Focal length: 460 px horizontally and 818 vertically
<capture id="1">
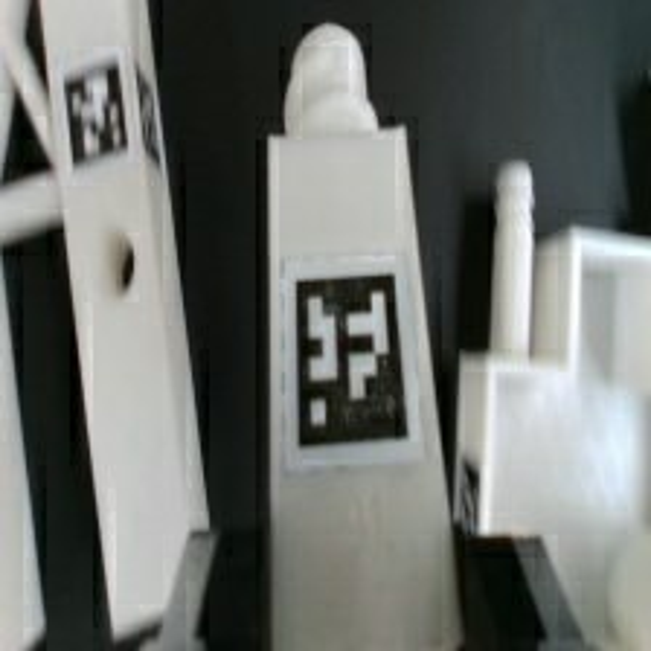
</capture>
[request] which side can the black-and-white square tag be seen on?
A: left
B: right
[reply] A
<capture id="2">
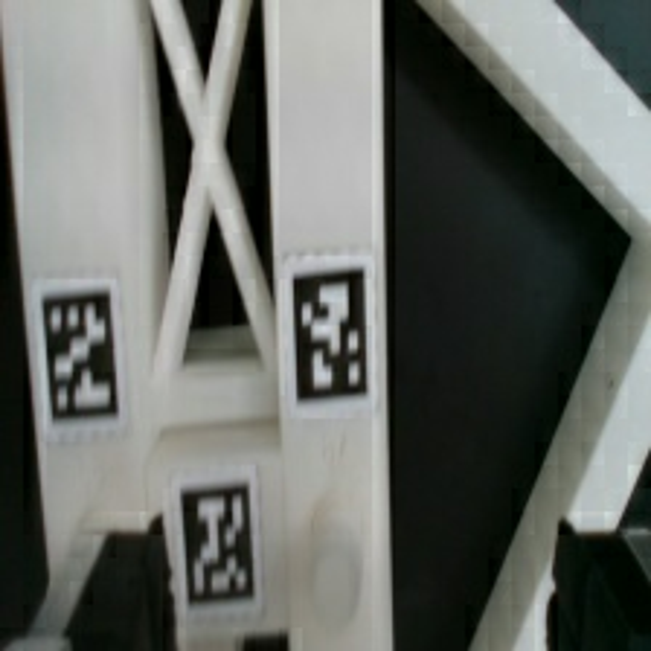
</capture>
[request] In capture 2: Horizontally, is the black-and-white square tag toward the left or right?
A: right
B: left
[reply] B
